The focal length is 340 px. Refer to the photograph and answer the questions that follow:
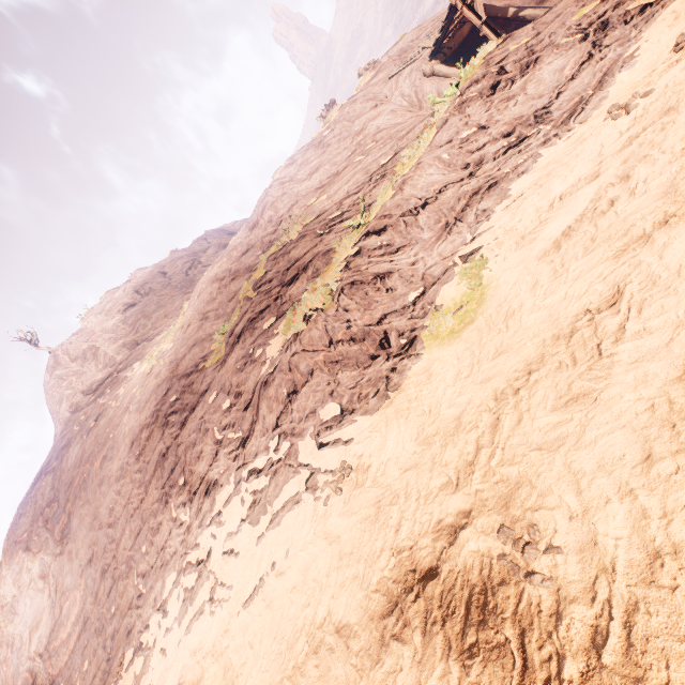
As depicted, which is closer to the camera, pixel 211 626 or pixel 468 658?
pixel 468 658

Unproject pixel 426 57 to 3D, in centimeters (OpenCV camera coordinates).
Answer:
(357, -1211, 1454)

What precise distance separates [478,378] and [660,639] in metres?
2.74

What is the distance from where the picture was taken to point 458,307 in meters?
5.37

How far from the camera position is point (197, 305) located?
1573 centimetres

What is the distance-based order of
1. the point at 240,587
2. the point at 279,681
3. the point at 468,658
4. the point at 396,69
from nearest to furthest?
the point at 468,658
the point at 279,681
the point at 240,587
the point at 396,69

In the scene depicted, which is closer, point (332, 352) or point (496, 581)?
point (496, 581)

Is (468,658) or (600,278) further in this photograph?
(600,278)

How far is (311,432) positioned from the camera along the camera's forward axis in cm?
621

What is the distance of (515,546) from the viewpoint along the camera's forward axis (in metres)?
2.08

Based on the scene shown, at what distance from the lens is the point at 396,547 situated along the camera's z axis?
10.4 feet

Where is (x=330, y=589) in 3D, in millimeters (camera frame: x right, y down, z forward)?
(-135, 2700, 3748)

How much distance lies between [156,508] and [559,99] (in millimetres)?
15141

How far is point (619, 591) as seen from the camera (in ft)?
4.92

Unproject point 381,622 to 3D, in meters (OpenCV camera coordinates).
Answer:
(0.31, 2.25, 2.75)

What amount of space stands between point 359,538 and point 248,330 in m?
7.74

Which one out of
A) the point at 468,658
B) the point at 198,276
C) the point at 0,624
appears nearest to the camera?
the point at 468,658

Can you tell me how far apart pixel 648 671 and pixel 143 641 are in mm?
11357

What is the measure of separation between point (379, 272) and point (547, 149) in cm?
358

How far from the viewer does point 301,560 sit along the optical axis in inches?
182

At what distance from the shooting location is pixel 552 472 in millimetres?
2203

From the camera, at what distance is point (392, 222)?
746 centimetres

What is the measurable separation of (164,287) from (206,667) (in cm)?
3398
